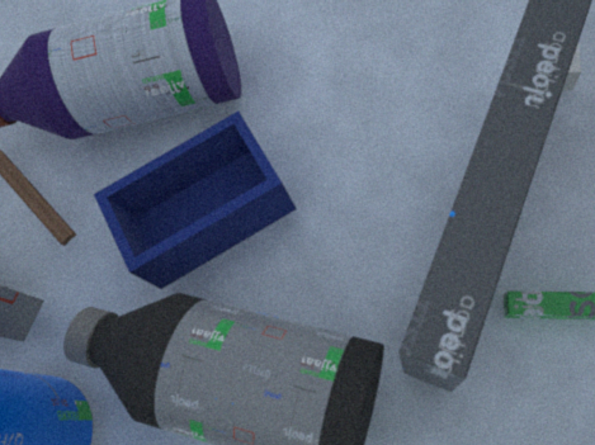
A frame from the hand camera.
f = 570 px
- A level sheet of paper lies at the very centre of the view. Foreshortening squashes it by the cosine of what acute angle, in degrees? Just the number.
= 22
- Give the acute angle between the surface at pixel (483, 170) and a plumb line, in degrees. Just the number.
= 90
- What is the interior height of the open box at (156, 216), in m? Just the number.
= 0.04
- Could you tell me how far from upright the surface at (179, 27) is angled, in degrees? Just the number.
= 77
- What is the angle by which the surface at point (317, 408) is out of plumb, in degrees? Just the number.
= 84
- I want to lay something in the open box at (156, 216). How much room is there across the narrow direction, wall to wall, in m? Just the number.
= 0.04
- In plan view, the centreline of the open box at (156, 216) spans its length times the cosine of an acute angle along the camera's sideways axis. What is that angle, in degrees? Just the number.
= 29
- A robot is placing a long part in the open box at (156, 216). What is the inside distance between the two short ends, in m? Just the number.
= 0.08
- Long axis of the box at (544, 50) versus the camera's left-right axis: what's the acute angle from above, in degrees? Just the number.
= 66
